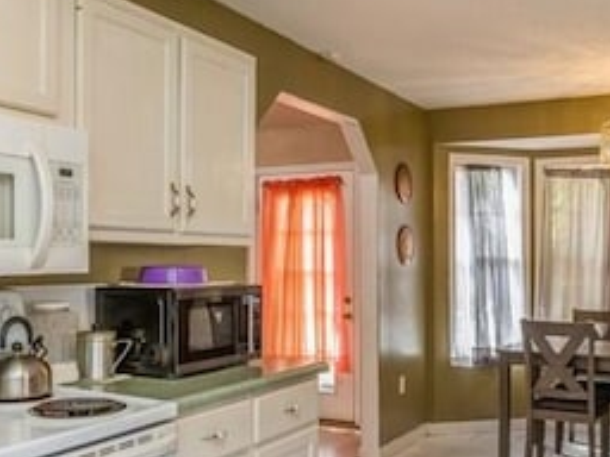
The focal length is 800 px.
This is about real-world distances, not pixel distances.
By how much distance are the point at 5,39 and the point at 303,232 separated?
4.03 metres

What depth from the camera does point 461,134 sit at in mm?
5779

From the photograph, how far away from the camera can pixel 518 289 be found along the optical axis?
5973mm

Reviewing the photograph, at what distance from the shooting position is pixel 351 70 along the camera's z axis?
4.69 metres

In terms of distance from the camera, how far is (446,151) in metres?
5.92

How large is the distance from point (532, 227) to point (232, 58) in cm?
361

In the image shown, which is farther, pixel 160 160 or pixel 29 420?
pixel 160 160

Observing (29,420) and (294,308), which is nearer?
(29,420)

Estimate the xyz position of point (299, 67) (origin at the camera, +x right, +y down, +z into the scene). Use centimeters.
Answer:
(-3, -84, 418)

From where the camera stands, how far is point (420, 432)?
567 centimetres

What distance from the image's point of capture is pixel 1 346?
232 cm

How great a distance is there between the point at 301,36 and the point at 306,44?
135mm

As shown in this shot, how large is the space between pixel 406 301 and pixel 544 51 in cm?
204

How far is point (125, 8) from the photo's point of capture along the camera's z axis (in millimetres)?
2571

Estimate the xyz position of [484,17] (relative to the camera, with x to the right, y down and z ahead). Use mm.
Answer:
(822, -961, 3639)

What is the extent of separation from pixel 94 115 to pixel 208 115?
577 millimetres

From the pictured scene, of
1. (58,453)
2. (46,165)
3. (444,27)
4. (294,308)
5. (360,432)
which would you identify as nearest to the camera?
(58,453)

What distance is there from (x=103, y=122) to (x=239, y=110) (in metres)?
0.75

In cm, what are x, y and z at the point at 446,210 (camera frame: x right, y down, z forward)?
(106, -13, 591)

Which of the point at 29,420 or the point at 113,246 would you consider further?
the point at 113,246

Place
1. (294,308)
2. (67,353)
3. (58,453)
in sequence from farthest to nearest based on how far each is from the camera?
(294,308), (67,353), (58,453)

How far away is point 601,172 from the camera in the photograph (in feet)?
19.1

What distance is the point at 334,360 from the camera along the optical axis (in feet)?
19.8
